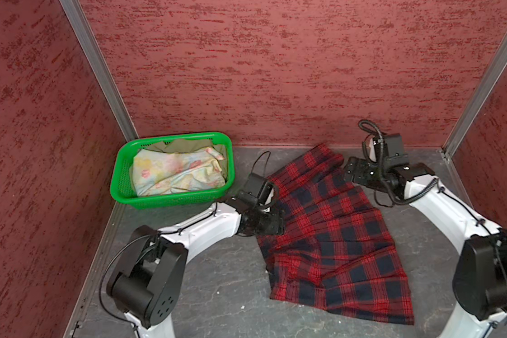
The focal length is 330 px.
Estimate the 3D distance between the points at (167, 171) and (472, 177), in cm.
104.5
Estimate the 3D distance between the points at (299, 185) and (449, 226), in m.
0.559
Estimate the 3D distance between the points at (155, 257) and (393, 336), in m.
0.630
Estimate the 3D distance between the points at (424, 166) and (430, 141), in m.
0.673
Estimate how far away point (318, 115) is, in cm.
115.9
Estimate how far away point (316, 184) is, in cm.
106.0
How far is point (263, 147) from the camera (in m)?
1.267
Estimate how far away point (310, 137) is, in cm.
124.4
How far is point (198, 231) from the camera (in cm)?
55.8
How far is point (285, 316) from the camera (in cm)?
85.0
